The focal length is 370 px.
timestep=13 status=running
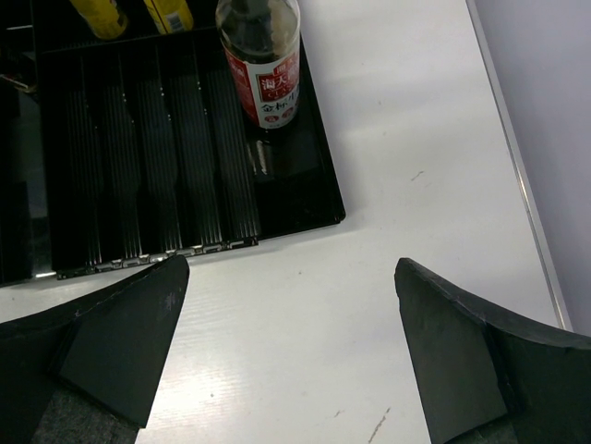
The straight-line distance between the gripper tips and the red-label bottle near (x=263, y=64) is 8 inches.
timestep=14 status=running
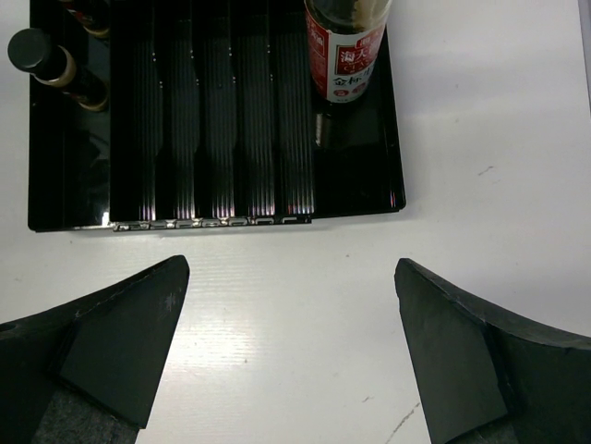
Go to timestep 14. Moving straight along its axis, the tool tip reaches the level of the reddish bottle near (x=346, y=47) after 8 inches.
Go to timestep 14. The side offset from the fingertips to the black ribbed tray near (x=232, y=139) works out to 3 inches left.
